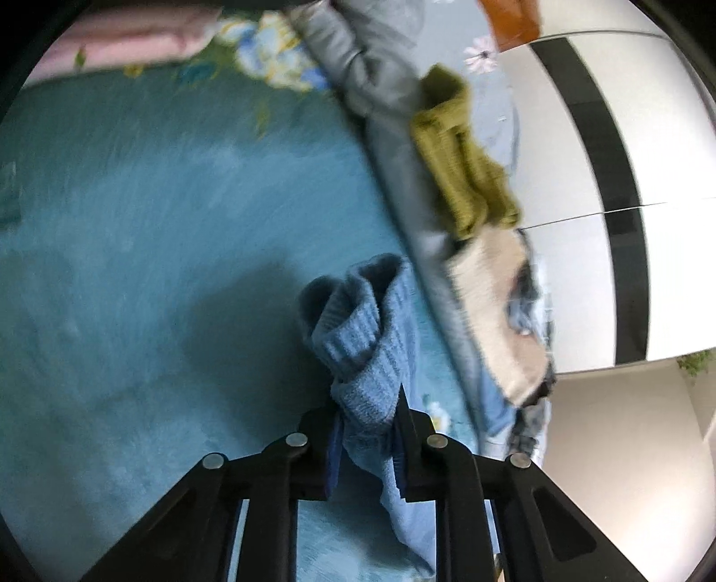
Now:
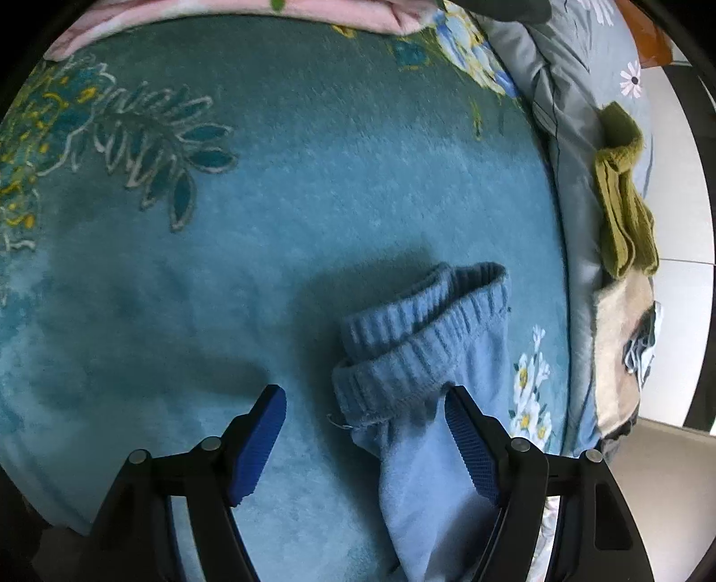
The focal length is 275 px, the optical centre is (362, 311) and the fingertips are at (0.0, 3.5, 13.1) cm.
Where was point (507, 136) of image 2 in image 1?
[305, 128]
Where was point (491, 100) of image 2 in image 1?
[288, 97]
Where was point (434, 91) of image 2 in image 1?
[213, 102]
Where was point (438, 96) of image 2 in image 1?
[216, 106]
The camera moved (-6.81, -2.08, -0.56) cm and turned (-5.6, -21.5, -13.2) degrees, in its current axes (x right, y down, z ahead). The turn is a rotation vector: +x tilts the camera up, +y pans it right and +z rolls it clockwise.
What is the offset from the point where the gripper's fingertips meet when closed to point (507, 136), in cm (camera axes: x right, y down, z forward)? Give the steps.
In image 1: (305, 128)
Lens distortion: too large to triangulate
Estimated depth ≈ 18.1 cm
Right of the camera ≈ 12.8 cm
Down from the camera ≈ -15.5 cm
From the fingertips = (right, down, depth) − fingertips = (12.8, -15.5, 18.1) − (0.0, 3.5, 13.1) = (12.8, -19.0, 5.0) cm
Would the fingertips close on that exact spot? no
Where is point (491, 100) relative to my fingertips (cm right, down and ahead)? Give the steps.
In image 1: (288, 97)
Lens distortion: too large to triangulate
Estimated depth ≈ 17.0 cm
Right of the camera ≈ 11.5 cm
Down from the camera ≈ -18.9 cm
From the fingertips = (right, down, depth) − fingertips = (11.5, -18.9, 17.0) − (0.0, 3.5, 13.1) = (11.5, -22.4, 3.9) cm
Would the fingertips close on that exact spot? no
